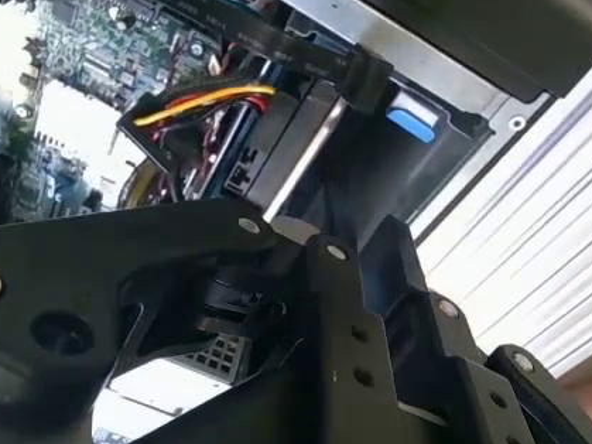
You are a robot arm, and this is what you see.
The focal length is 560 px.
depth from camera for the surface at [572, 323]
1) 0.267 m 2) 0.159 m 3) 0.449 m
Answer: 3
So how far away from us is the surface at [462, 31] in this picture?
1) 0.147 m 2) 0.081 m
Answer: 1
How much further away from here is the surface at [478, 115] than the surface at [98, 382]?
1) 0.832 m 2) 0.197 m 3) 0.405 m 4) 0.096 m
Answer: 4
